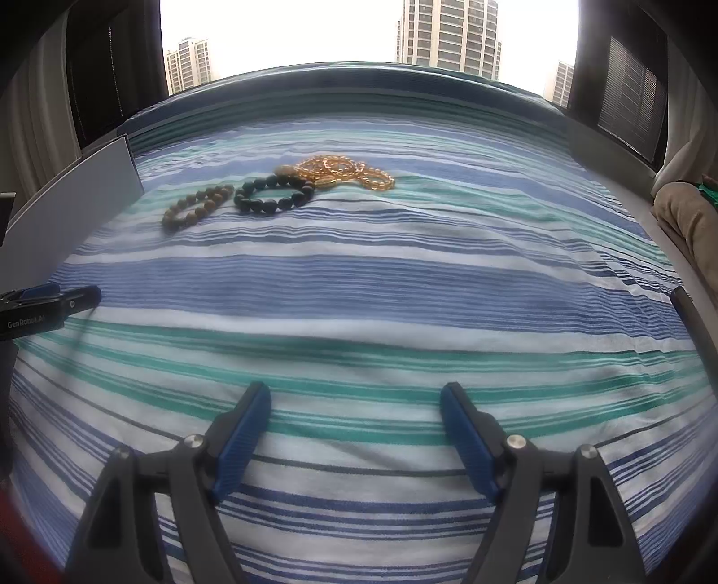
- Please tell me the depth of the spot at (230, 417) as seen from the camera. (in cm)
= 8.3
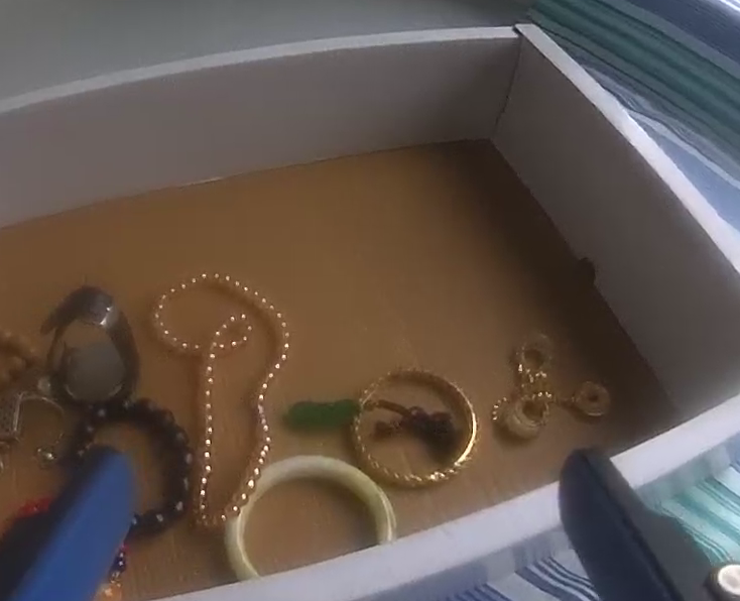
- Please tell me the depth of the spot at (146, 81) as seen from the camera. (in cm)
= 35.2
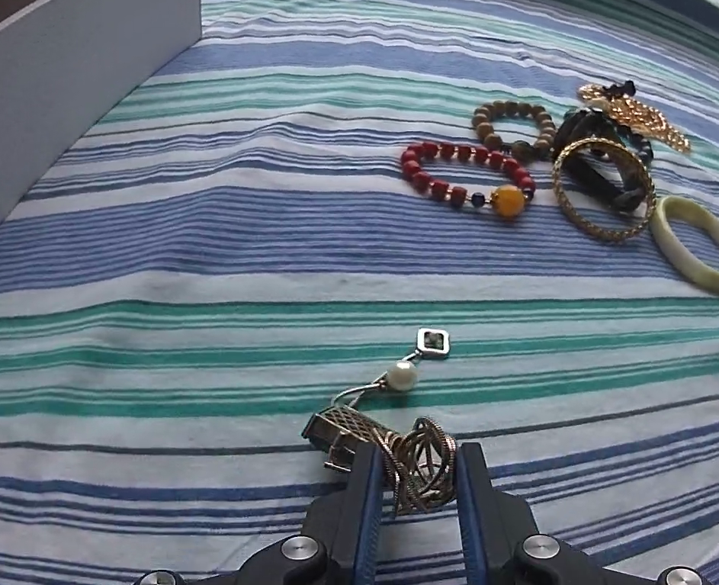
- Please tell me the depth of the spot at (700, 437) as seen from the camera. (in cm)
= 16.7
